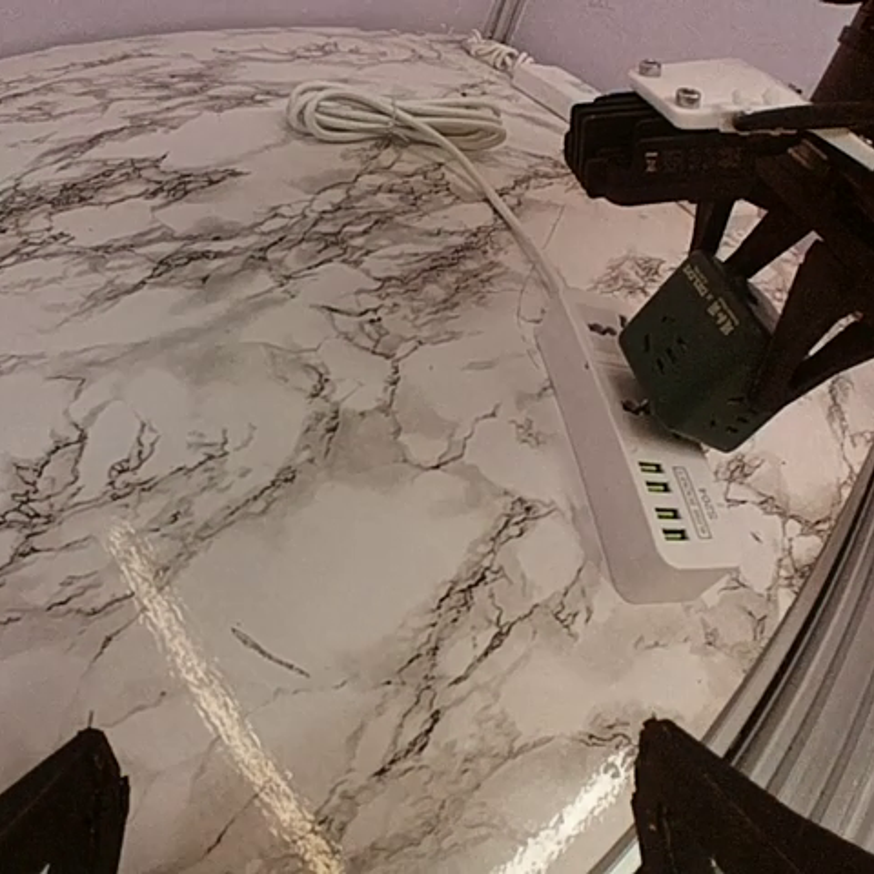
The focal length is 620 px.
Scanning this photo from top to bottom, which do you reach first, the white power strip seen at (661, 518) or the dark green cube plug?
The dark green cube plug.
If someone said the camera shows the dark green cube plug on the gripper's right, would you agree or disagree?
Agree.
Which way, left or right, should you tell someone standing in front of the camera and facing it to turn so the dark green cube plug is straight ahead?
Left.
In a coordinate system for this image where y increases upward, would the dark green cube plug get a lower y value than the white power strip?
No.
